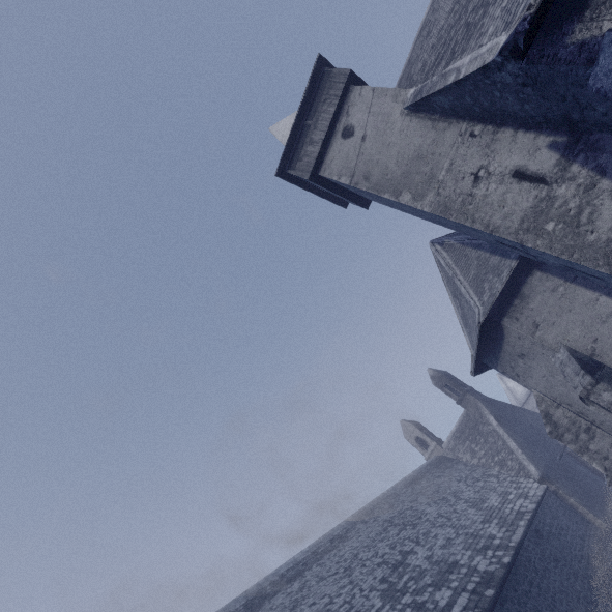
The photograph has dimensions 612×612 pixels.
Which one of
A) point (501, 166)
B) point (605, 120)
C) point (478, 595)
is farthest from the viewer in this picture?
point (478, 595)

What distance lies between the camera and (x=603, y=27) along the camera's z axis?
456 cm

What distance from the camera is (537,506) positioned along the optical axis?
611 inches

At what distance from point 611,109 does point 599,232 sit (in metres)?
2.17

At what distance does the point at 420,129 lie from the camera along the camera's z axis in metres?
9.12

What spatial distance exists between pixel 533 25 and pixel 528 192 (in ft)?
10.9

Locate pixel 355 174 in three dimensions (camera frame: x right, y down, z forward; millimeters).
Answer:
(1668, -4323, 10699)

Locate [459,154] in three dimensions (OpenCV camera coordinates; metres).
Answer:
(3.97, -3.90, 8.32)

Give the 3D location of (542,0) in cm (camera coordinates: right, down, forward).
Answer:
(338, -435, 453)

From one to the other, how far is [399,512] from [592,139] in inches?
757

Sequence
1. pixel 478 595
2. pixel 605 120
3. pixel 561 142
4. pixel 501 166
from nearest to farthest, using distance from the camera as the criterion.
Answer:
1. pixel 605 120
2. pixel 561 142
3. pixel 501 166
4. pixel 478 595

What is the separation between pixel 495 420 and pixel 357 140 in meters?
21.4

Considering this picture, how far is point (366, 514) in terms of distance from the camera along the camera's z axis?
1966cm

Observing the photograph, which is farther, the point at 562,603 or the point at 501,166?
the point at 562,603

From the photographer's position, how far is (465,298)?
12.7 m

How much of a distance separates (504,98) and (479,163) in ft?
5.21

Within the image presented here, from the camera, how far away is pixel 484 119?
7928 mm

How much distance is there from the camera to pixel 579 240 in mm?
6520

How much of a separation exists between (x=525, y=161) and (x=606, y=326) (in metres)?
5.66

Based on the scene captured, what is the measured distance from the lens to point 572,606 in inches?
449

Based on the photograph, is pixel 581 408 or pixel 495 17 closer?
pixel 495 17

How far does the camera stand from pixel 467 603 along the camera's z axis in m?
10.4

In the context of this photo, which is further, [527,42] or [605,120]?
[605,120]
